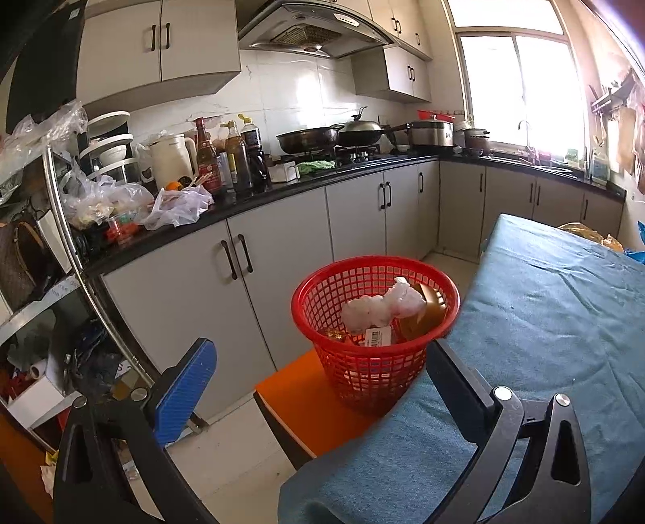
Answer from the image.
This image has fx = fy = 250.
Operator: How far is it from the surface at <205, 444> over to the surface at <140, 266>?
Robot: It comes to 0.75 m.
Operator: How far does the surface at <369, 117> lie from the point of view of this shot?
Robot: I'd say 1.69 m.
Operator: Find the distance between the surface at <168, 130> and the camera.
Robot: Around 0.84 m.
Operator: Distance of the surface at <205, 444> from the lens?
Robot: It's roughly 0.73 m from the lens.
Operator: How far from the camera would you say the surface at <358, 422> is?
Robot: That's 0.31 m.
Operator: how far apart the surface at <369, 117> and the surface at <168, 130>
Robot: roughly 1.48 m
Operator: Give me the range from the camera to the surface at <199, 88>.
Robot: About 0.75 m from the camera.
